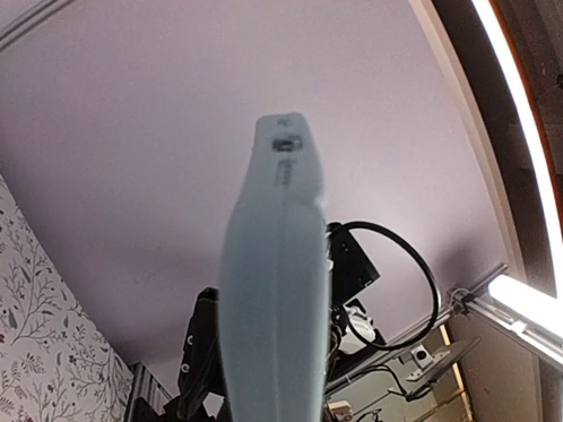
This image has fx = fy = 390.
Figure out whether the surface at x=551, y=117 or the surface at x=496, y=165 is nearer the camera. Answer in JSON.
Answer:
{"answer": "surface at x=551, y=117"}
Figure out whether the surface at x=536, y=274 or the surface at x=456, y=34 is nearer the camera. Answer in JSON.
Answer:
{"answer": "surface at x=456, y=34"}
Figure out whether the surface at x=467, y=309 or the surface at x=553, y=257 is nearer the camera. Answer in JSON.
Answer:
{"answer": "surface at x=467, y=309"}
